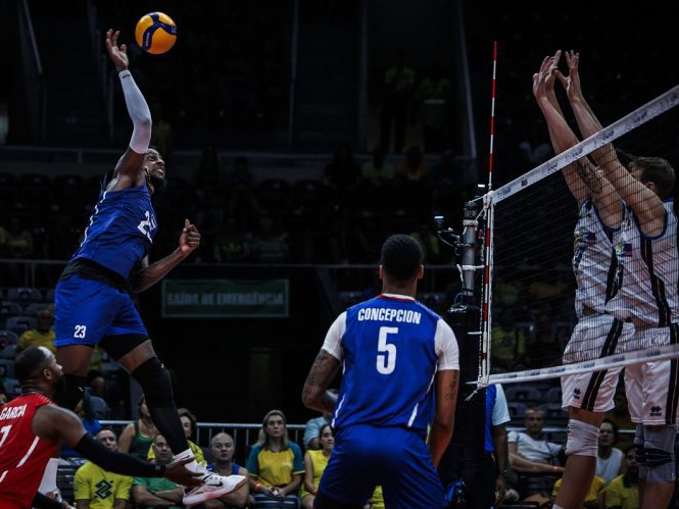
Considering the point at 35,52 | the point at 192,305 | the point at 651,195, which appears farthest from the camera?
the point at 35,52

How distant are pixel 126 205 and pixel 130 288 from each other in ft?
2.10

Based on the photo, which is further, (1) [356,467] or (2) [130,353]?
(2) [130,353]

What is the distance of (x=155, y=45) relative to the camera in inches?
342

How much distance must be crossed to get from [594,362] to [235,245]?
41.6 feet

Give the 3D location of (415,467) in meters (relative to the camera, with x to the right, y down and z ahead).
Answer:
(0.40, 1.13, 6.07)

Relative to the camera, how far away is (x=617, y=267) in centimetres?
747

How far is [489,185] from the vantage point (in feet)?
28.3

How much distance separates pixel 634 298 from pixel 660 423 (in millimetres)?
815

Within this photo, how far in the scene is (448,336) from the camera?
630 cm

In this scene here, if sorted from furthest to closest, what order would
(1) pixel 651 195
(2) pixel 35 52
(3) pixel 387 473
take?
1. (2) pixel 35 52
2. (1) pixel 651 195
3. (3) pixel 387 473

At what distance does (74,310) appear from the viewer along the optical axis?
7727 mm

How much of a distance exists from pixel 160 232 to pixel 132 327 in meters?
11.5

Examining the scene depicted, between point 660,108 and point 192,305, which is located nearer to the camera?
point 660,108

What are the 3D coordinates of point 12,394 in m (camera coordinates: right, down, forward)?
(-4.12, 1.77, 14.49)

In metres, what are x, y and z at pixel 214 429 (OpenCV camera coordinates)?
(-2.01, 2.84, 18.55)

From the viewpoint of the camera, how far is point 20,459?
21.9ft

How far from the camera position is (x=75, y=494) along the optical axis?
12.2 m

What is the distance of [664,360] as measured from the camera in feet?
22.6

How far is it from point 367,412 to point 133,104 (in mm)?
2992

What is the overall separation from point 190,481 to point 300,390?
43.3 ft

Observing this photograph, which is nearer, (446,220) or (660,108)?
(660,108)

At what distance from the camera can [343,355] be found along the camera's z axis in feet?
20.9
